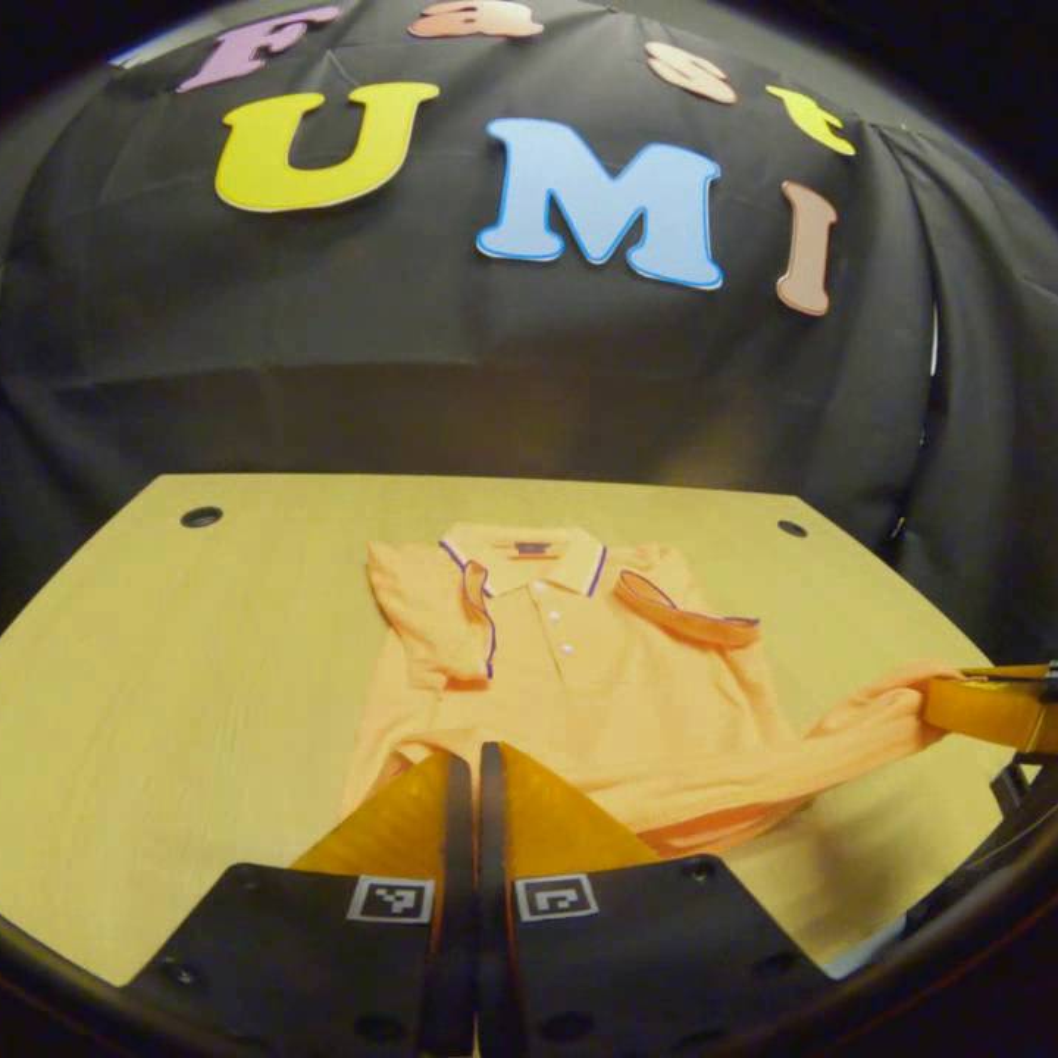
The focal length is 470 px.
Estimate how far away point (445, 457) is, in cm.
72.2
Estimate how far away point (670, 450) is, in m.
0.741
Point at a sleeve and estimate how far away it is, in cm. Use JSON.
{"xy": [435, 614], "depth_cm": 39.2}
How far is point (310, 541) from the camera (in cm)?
52.3
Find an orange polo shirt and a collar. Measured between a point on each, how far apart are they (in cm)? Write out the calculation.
Orange polo shirt: at (566, 656), depth ≈ 37.4 cm
Collar: at (475, 541), depth ≈ 52.6 cm
Difference across the image ≈ 13.1 cm
Depth difference = 52.6 − 37.4 = 15.2 cm
Straight-line distance = √(difference across the image² + depth difference²) = √(13.1² + 15.2²) = 20.1 cm
